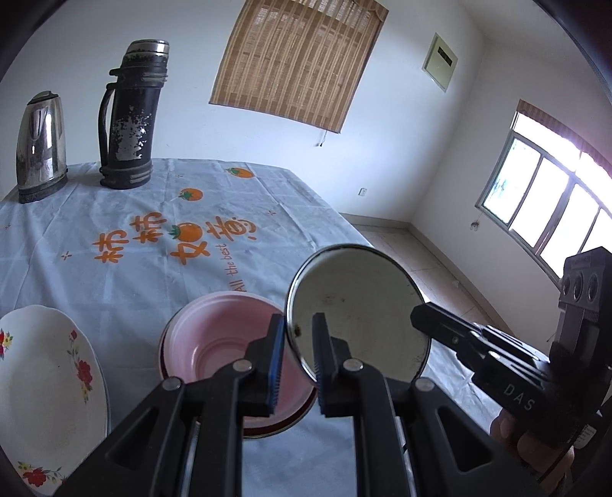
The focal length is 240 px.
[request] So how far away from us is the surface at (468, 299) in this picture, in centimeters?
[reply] About 229.5 centimeters
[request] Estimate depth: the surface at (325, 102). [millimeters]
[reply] About 1660 millimeters
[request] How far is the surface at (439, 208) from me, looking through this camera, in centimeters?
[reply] About 282.7 centimeters
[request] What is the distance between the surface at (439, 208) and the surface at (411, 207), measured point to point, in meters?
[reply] About 0.424 meters
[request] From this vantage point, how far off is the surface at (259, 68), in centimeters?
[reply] About 128.5 centimeters
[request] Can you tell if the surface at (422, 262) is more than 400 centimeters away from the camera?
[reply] No
